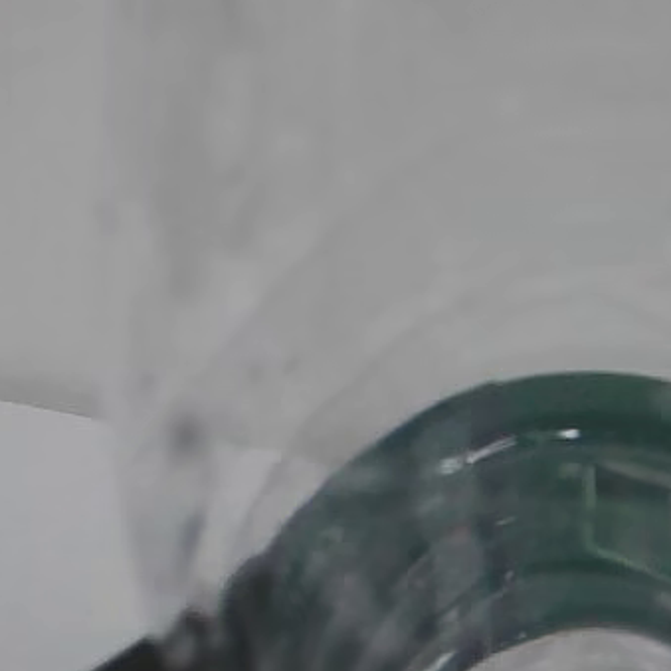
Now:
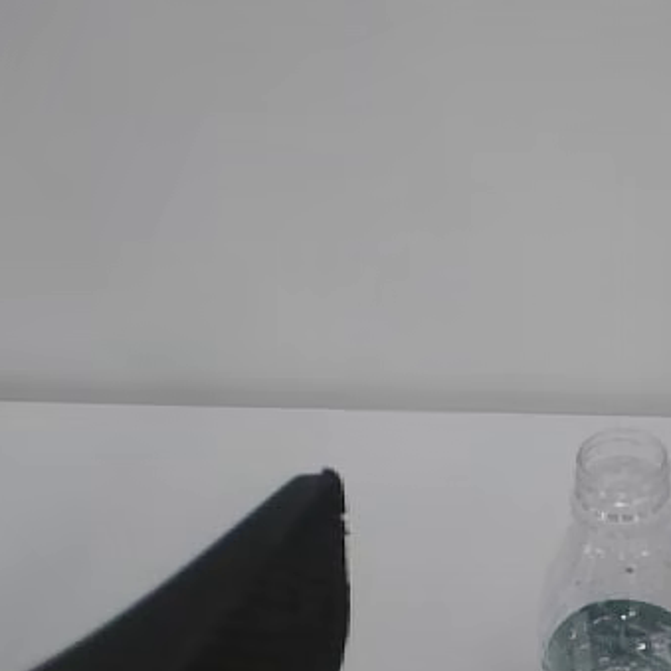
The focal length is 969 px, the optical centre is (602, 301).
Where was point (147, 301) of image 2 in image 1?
[32, 254]
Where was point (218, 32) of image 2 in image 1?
out of view
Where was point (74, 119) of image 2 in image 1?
out of view
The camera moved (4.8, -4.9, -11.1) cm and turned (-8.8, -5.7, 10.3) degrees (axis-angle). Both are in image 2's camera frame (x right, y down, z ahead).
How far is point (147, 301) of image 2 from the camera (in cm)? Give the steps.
Same point in image 1: (32, 254)
Lens distortion: too large to triangulate
Depth ≈ 58.4 cm
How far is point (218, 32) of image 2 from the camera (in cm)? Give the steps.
Same point in image 1: out of view, so can't triangulate
Depth ≈ 49.5 cm
